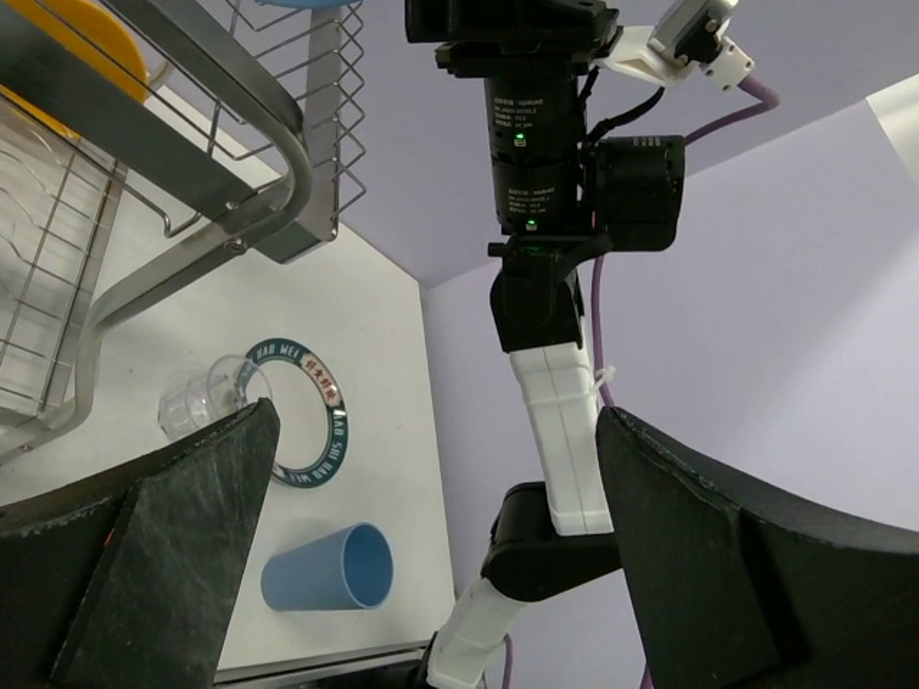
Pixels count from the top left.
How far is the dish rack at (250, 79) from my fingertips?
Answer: 12.9 cm
